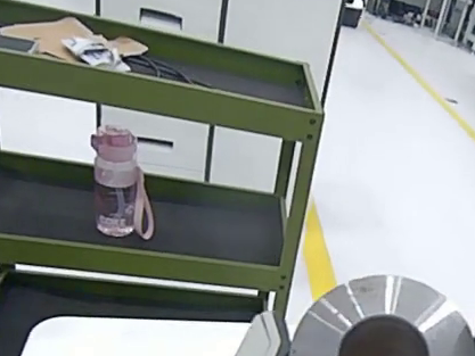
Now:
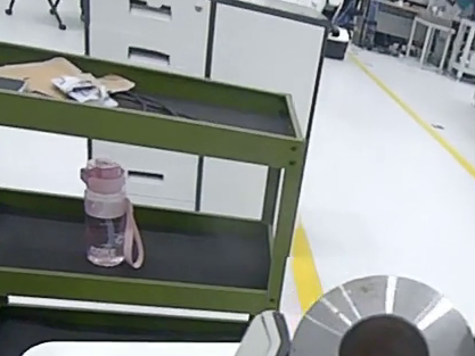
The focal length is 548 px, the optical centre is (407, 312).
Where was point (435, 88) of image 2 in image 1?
[450, 60]
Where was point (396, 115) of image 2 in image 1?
[409, 87]
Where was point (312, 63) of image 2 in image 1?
[329, 30]
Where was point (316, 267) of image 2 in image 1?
[326, 245]
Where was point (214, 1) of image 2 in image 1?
out of view
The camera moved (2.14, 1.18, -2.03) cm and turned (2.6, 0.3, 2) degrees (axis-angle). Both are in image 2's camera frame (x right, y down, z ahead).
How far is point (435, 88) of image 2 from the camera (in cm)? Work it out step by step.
Same point in image 1: (450, 60)
Lens distortion: small
Without the rotation = (450, 60) rotated by (-2.6, -0.3, -2) degrees = (438, 88)
Parallax in x = 438 - 435 = 3 px, too small to triangulate
Depth by eye: about 551.3 cm
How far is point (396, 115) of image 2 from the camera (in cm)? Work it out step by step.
Same point in image 1: (409, 87)
Lens distortion: small
Without the rotation = (409, 87) rotated by (-2.6, -0.3, -2) degrees = (399, 116)
Parallax in x = 399 - 396 = 3 px, too small to triangulate
Depth by eye: about 421.2 cm
